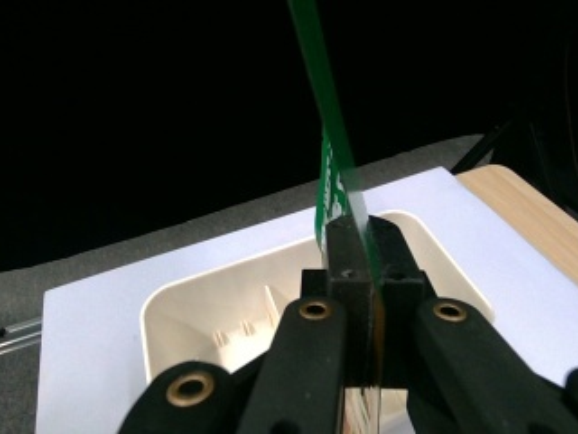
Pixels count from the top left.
Operator: Which one is less deep in the scene, the surface at (383, 170) or the surface at (38, 201)?
Robot: surface at (38, 201)
Operator: Which one is less deep in the scene, the surface at (13, 364) or the surface at (159, 266)?
Robot: surface at (159, 266)
Operator: Which one is less deep in the scene, the surface at (271, 270) or the surface at (29, 230)?
Robot: surface at (271, 270)
Operator: Could you estimate how far the surface at (391, 254) is from the camera in m? Just the number.
Robot: 0.085
